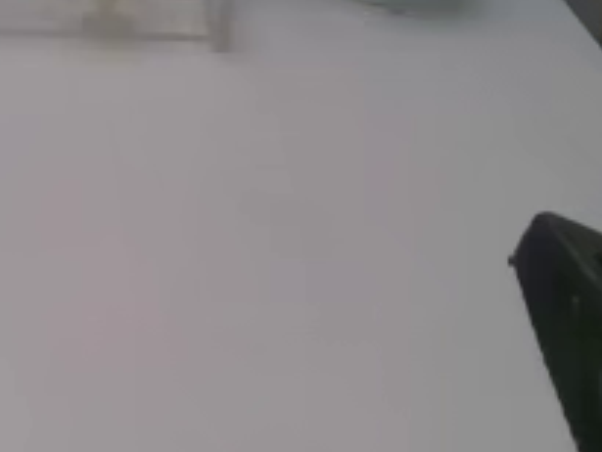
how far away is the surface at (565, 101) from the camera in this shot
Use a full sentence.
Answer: Seen from the camera, the surface at (565, 101) lies at a depth of 19.5 inches.
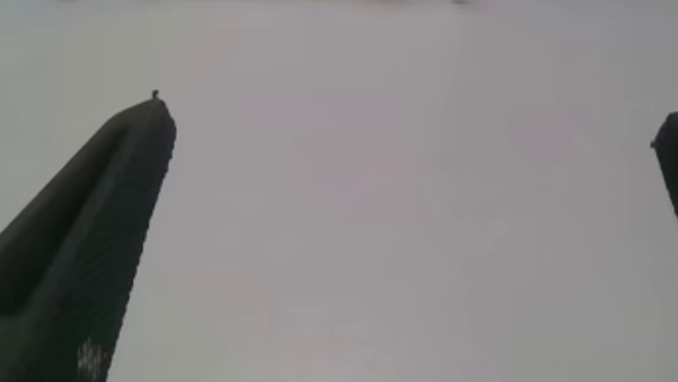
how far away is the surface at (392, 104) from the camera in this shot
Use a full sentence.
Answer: Seen from the camera, the surface at (392, 104) lies at a depth of 15.0 inches.
